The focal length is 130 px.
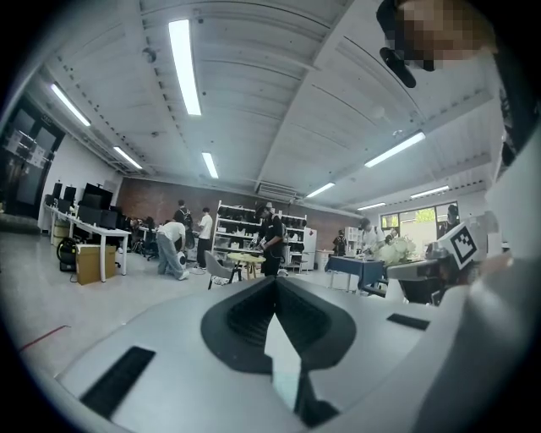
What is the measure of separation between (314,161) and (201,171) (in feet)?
11.19

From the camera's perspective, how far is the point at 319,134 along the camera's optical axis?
6.479 ft

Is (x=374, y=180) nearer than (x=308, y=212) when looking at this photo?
Yes

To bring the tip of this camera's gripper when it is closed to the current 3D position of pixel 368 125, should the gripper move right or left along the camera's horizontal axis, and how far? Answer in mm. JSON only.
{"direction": "right", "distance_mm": 1528}

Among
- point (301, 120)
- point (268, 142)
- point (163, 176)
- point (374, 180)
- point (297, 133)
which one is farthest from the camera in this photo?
point (163, 176)

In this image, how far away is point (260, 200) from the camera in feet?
15.51

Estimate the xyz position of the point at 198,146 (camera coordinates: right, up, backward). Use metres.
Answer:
(-1.761, 1.621, -2.541)

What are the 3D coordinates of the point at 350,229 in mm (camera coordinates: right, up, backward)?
(3473, -633, -5235)

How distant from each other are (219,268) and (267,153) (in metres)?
2.49

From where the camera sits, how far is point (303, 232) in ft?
14.62

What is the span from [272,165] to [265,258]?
231.0 cm

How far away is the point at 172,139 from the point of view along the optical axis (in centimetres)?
221.7

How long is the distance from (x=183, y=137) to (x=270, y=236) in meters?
2.80

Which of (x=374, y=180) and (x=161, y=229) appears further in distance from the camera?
(x=374, y=180)

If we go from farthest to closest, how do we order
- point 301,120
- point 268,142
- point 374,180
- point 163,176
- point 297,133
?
point 163,176
point 374,180
point 268,142
point 297,133
point 301,120

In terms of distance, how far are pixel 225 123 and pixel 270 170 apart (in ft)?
5.72

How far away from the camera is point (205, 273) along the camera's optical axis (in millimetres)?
2696

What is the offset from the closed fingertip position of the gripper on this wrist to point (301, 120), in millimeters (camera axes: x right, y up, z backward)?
(443, 1581, -1640)

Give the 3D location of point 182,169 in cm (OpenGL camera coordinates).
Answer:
(-300.9, 152.5, -357.3)

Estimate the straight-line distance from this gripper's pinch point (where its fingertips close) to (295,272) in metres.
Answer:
4.26

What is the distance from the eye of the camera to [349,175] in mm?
2864

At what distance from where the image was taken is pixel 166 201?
12.340 feet

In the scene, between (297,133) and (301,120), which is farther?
(297,133)

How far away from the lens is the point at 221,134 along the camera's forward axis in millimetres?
2166

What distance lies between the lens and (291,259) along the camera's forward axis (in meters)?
4.12

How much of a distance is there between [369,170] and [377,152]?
70.0 cm

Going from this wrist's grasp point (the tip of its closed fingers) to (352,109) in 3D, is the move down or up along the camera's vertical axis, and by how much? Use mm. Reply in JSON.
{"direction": "up", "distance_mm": 1588}
